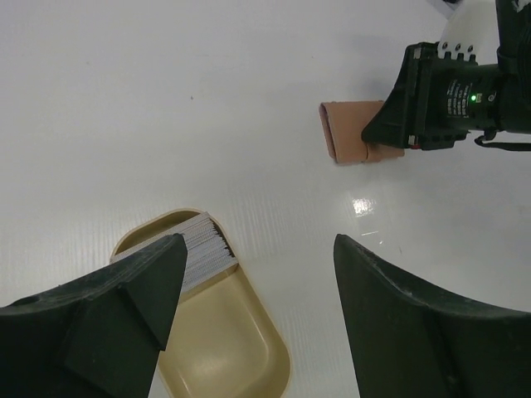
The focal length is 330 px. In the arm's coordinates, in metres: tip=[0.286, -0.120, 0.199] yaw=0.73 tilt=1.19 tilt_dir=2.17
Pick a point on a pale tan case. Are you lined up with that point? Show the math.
Pale tan case: at (226, 351)
Spot straight below the gripper: (213, 262)
Gap right in the picture ~ 0.023 m
Gap up in the picture ~ -0.078 m
Picture right, in the arm's axes = (cos(yaw), sin(yaw)) = (cos(0.73), sin(0.73)) = (0.745, 0.667)
Picture up, in the arm's axes = (-sin(yaw), cos(yaw)) = (-0.667, 0.745)
Move = gap right * picture right + gap up * picture up = 0.023 * (0.745, 0.667) + (-0.078) * (-0.667, 0.745) = (0.069, -0.043) m
Goal = tip + move = (0.286, -0.120) + (0.069, -0.043) = (0.355, -0.163) m
Length of the move = sqrt(0.069**2 + (-0.043)**2) = 0.081 m
Lined up (within 0.02 m)? 0.081 >= 0.02, so no
